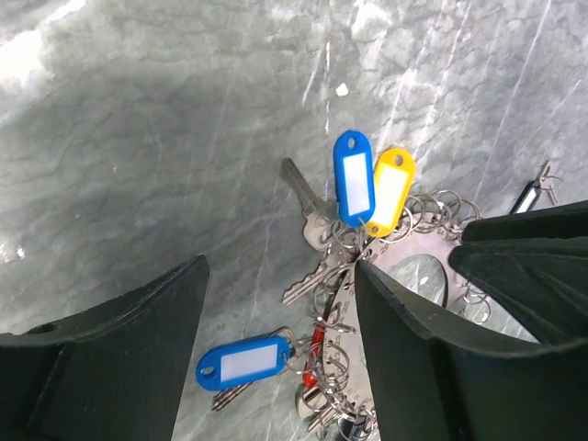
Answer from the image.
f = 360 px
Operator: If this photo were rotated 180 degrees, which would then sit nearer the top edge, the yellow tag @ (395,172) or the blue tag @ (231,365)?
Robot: the blue tag
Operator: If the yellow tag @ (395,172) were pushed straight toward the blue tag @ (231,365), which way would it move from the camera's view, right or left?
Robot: left
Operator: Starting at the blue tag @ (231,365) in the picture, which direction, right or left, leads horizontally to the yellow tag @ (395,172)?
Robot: right
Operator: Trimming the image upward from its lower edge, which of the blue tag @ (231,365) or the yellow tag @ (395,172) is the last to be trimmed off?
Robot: the yellow tag
